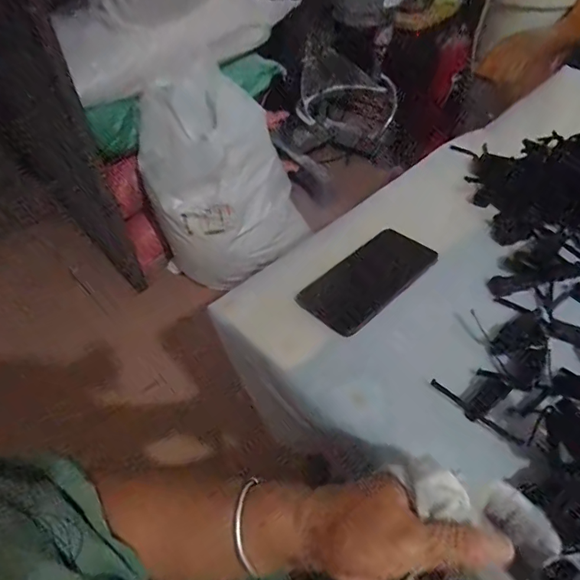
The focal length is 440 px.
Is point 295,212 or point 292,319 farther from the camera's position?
point 295,212

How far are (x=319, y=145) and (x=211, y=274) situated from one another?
2.115 feet

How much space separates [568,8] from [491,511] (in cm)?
154.3

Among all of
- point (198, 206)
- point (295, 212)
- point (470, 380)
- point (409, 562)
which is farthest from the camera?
point (295, 212)

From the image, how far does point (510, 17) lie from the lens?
132.6 cm

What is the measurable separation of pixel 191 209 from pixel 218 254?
16.2 centimetres

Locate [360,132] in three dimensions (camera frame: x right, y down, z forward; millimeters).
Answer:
(247, -550, 1546)

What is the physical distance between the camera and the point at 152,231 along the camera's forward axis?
3.777 ft

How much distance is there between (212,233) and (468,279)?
70.5cm

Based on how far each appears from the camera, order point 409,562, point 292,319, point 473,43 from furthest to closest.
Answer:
point 473,43 → point 292,319 → point 409,562

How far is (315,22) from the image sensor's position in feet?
4.176

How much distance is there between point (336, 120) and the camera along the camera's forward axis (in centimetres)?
150.0

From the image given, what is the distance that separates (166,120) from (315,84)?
620mm

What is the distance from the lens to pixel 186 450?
1.341 feet

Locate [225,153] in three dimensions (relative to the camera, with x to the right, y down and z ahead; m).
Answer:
(-0.144, -0.306, 0.994)

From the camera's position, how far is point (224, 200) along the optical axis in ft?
3.379

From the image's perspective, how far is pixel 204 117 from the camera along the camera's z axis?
1017 millimetres

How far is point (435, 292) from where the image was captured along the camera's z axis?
1.595 ft

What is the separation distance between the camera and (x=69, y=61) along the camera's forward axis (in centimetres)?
70.3

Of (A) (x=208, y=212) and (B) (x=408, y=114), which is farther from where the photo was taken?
(B) (x=408, y=114)

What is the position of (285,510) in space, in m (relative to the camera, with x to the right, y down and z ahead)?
(-0.003, 0.135, 0.272)

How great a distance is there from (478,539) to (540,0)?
1546mm

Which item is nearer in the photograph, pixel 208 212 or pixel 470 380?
pixel 470 380
